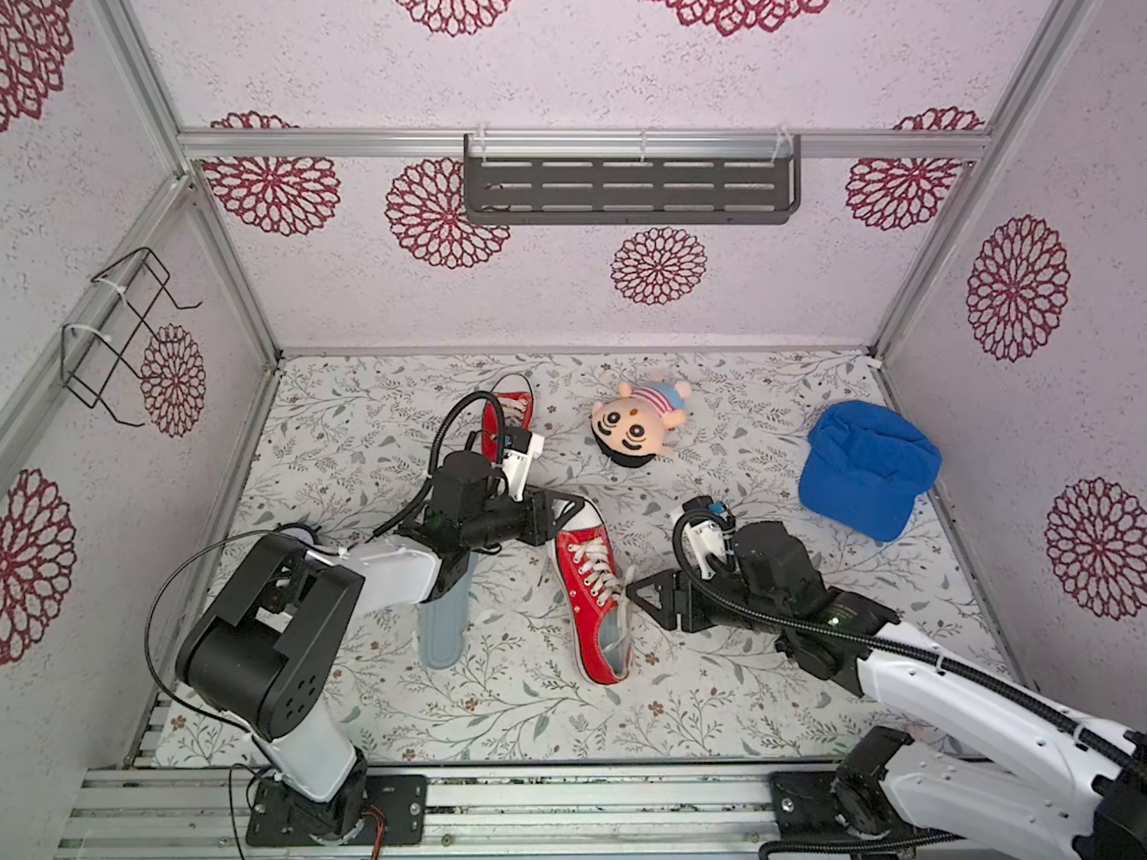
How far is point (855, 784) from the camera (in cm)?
66.8
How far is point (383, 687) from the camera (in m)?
0.849
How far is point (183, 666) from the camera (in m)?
0.475
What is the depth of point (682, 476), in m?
1.063
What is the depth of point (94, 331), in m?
0.747
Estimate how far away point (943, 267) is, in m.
1.101
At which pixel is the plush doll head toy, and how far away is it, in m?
(630, 429), 1.016 m
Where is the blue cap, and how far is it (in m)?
(865, 470), 1.023 m
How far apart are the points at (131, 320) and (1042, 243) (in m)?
1.213
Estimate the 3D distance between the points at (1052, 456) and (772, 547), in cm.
53.0
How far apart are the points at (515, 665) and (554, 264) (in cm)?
66.6
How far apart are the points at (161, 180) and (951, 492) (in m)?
1.347
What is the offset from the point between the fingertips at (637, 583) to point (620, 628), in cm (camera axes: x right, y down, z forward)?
-1.9, 5.9, 1.0
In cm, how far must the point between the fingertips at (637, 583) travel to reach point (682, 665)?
16.0
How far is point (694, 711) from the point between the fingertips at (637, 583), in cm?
19.1
